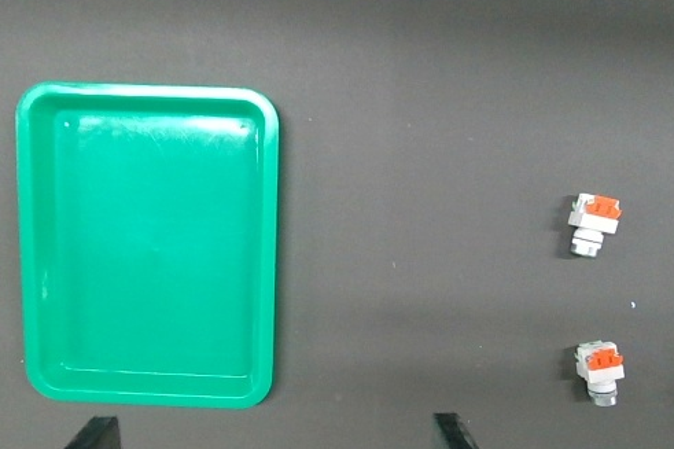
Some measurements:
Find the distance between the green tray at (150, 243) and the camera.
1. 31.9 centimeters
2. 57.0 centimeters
2.
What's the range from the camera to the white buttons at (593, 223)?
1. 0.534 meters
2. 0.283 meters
1.
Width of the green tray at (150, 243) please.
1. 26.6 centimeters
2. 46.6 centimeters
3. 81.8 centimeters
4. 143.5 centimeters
1.
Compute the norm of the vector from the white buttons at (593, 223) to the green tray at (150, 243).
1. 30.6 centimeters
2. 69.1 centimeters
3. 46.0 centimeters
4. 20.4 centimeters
3.
